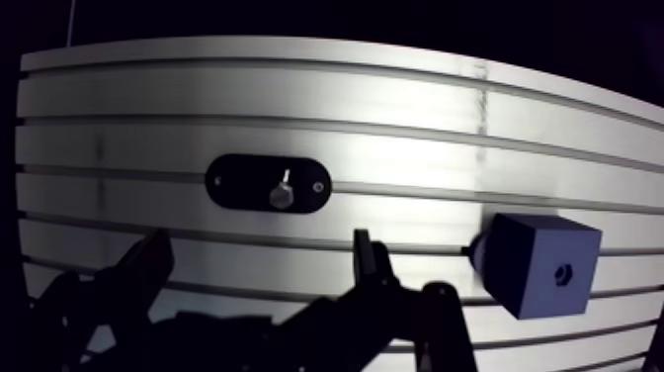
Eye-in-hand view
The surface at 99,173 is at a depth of 311 millimetres.
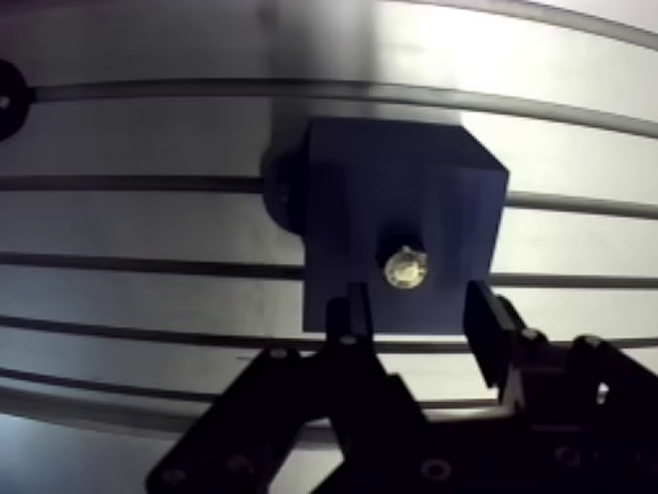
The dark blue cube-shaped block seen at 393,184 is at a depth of 178 millimetres.
